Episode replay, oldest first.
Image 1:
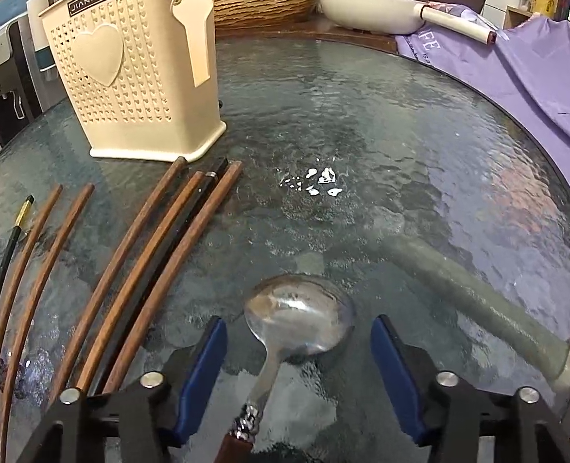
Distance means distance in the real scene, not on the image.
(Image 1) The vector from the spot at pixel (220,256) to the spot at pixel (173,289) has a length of 31 mm.
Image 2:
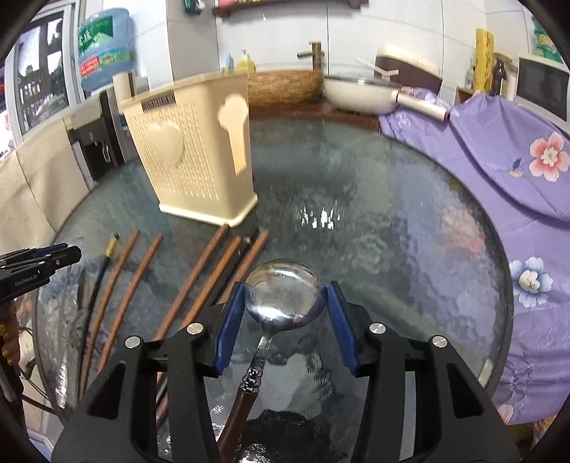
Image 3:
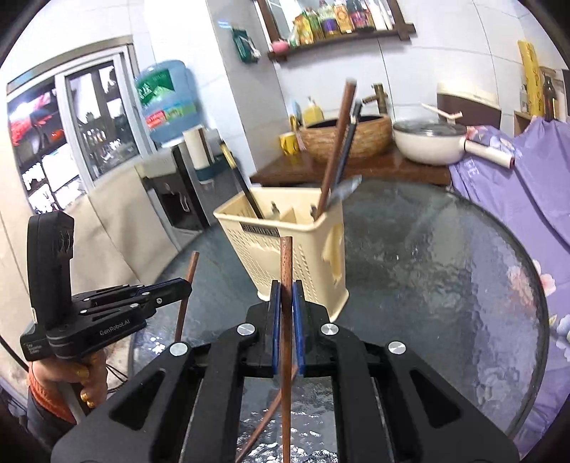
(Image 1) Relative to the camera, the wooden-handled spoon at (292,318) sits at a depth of 116 mm.
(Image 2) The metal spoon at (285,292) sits 113 mm from the camera.
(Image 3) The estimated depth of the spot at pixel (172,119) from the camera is 777 mm.
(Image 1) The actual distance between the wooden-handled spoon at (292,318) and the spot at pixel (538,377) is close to 135 mm.
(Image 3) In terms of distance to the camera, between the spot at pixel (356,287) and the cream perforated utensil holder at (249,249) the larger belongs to the spot at pixel (356,287).
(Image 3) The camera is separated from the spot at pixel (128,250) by 915 mm.
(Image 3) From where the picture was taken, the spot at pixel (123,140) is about 870 mm away.
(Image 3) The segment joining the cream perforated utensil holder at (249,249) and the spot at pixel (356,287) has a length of 167 mm.
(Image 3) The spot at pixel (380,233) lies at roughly 394 mm from the camera.
